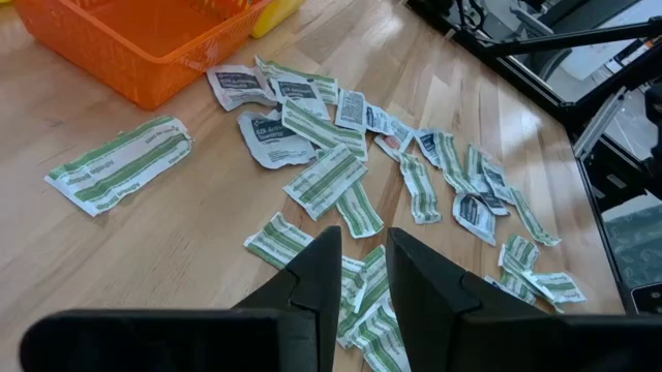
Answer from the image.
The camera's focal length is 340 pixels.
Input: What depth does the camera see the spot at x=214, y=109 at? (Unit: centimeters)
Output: 25.9 cm or so.
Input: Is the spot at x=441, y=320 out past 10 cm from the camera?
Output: No
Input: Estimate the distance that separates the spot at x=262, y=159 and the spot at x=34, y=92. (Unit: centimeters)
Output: Estimated: 14.1 cm.
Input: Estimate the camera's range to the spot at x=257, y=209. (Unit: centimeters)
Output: Looks like 22.8 cm.
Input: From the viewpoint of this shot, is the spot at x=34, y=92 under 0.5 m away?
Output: Yes
